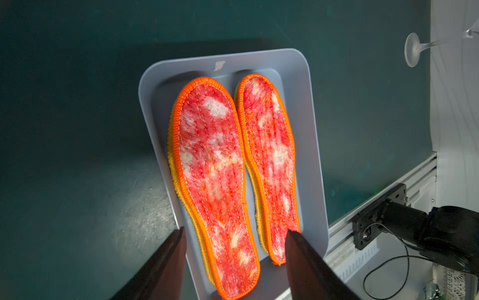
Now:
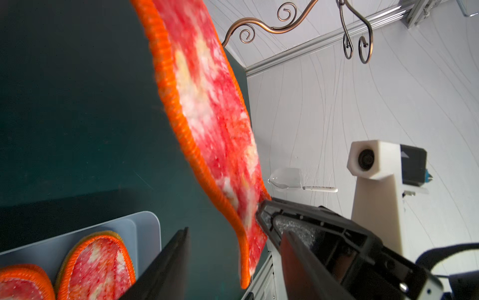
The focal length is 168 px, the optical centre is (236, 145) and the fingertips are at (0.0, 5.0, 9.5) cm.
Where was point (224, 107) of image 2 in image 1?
out of view
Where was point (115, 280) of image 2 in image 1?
[273, 116]
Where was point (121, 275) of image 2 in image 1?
[277, 114]
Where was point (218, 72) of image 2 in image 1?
out of view
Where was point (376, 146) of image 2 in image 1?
out of view
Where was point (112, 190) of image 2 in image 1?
[255, 38]
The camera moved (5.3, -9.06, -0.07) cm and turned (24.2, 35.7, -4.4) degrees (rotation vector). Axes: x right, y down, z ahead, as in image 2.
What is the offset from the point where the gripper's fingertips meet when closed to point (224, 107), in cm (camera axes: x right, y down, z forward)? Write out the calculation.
In image 1: out of view, so can't triangulate
Depth by eye ≈ 11.3 cm
Right of the camera ≈ -0.8 cm
Down from the camera ≈ -2.4 cm
From the fingertips = (right, down, depth) - fingertips = (-0.8, -2.4, 11.3) - (0.0, 5.0, 9.5) = (-0.8, -7.4, 1.8) cm
Between the fingers? no
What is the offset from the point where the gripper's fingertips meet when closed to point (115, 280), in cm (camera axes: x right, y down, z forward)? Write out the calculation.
In image 1: (273, 116)
Lens distortion: small, but non-square pixels can throw off triangulation
Depth by eye ≈ 19.1 cm
Right of the camera ≈ -13.9 cm
Down from the camera ≈ 14.4 cm
From the fingertips = (right, down, depth) - fingertips = (-13.9, 14.4, 19.1) - (0.0, 5.0, 9.5) = (-13.9, 9.4, 9.6) cm
Between the fingers? no
